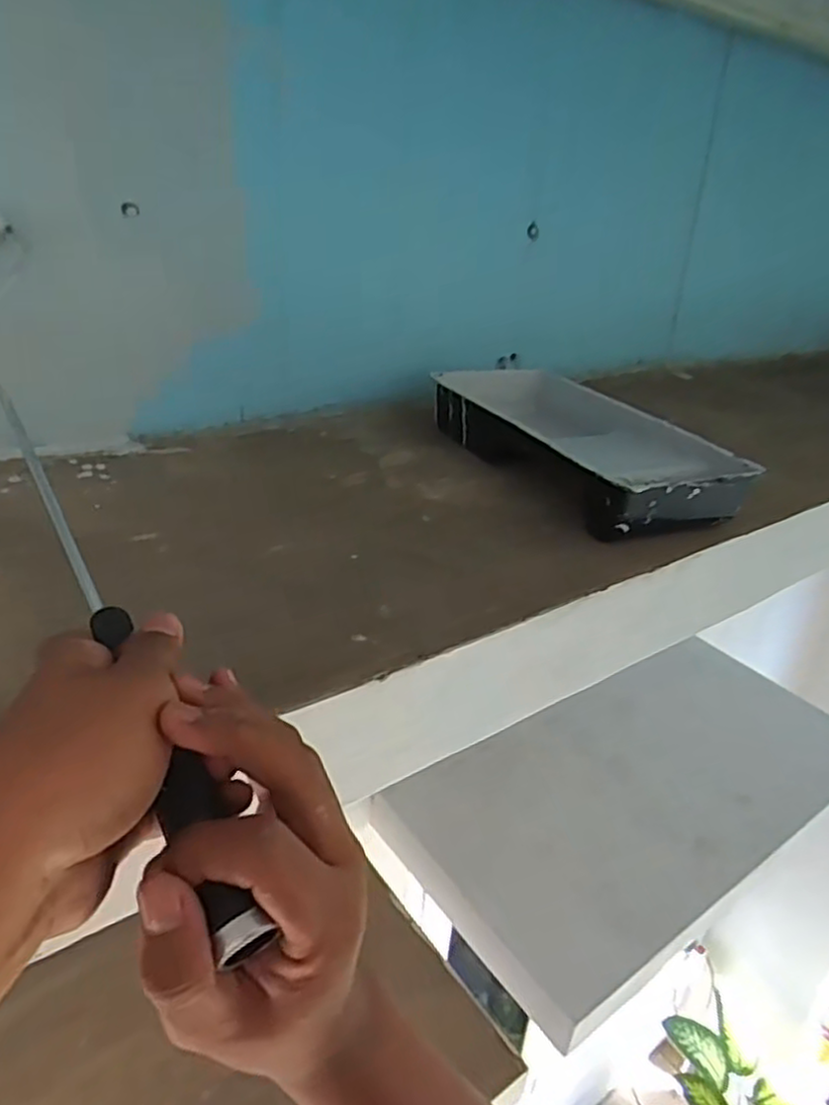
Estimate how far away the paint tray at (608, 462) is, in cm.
67.6
